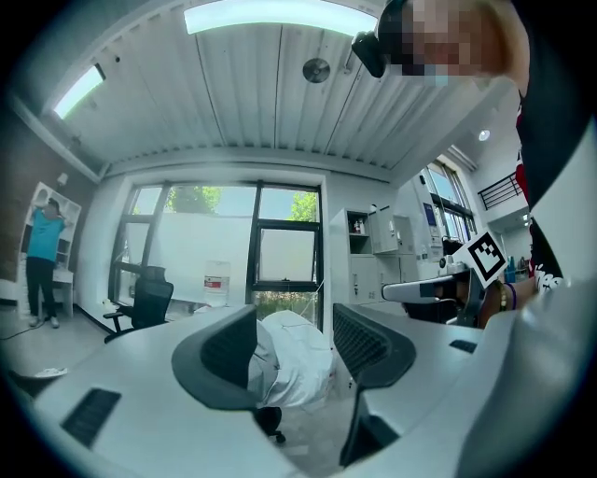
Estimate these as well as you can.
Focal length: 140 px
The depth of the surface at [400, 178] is 217cm.
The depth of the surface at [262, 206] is 226cm.
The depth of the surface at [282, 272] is 213cm.
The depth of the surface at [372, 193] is 228cm.
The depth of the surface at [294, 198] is 240cm.
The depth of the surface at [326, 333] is 168cm.
